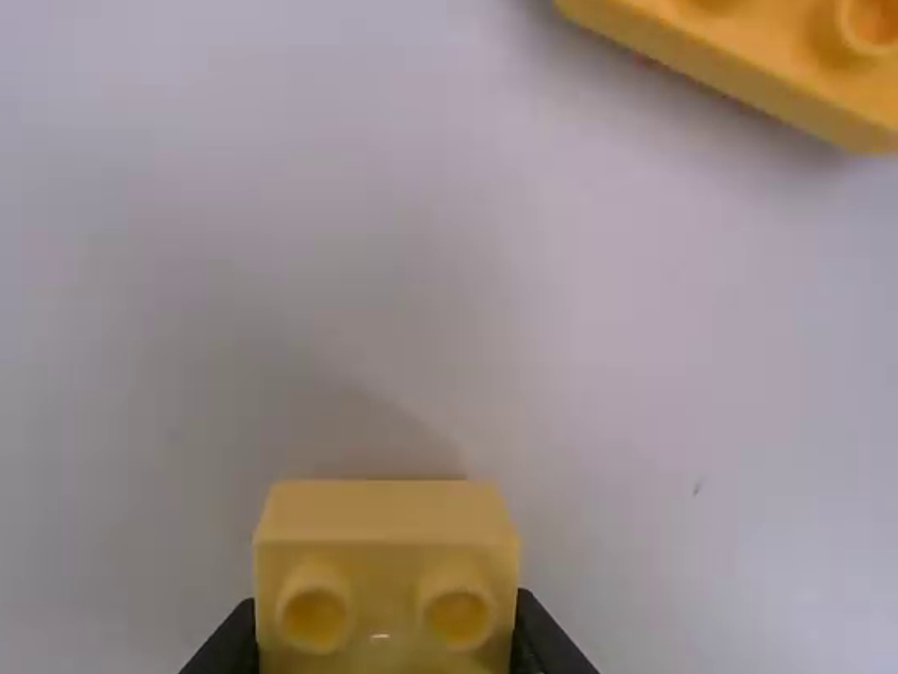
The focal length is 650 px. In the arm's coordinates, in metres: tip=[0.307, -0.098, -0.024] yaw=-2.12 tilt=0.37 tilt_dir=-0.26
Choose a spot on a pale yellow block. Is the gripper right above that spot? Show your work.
Pale yellow block: at (384, 548)
Where the gripper would land: (384, 631)
Gap right in the image ≈ 0.002 m
Gap up in the image ≈ 0.018 m
Image right, in the arm's axes = (cos(yaw), sin(yaw)) = (cos(-2.12), sin(-2.12)) = (-0.522, -0.853)
Image up, in the arm's axes = (-sin(yaw), cos(yaw)) = (0.853, -0.522)
Move = gap right × image right + gap up × image up = 0.002 × (-0.522, -0.853) + 0.018 × (0.853, -0.522) = (0.014, -0.011) m
New position = tip + move = (0.307, -0.098) + (0.014, -0.011) = (0.321, -0.109) m
Distance to move = √(0.014² + (-0.011)²) = 0.018 m
Lined up (within 0.02 m)? 0.018 < 0.02, so yes
